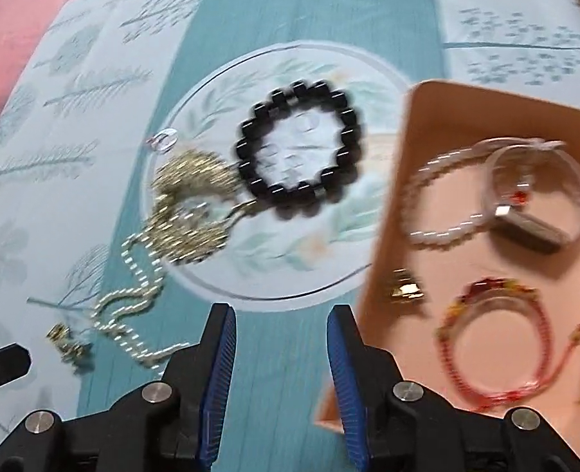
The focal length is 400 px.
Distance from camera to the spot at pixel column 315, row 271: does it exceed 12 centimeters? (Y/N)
Y
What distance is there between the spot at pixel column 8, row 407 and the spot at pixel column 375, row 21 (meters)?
0.45 meters
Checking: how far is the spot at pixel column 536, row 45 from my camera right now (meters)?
0.23 meters
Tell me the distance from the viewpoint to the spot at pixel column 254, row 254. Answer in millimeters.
239 millimeters
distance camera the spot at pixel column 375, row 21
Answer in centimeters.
28 centimeters
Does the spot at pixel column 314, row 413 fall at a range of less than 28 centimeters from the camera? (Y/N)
Y
